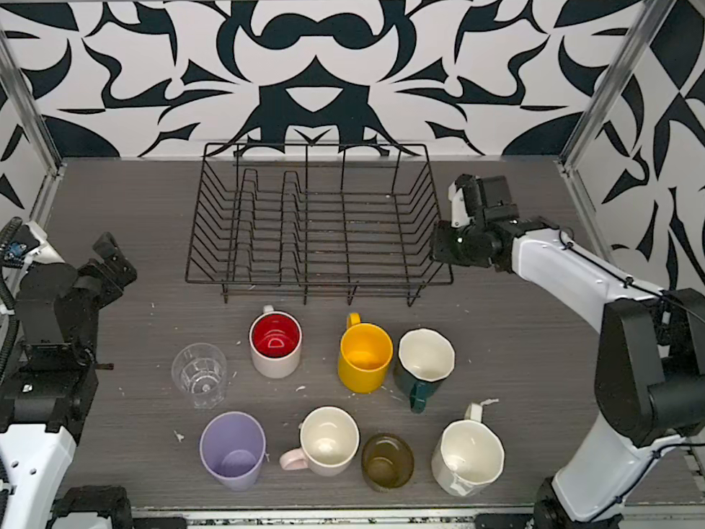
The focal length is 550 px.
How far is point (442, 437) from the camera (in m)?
0.75
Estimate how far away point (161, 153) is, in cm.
126.4
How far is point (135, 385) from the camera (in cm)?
90.8
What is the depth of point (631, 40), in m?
1.03
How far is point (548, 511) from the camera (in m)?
0.67
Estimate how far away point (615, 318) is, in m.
0.49
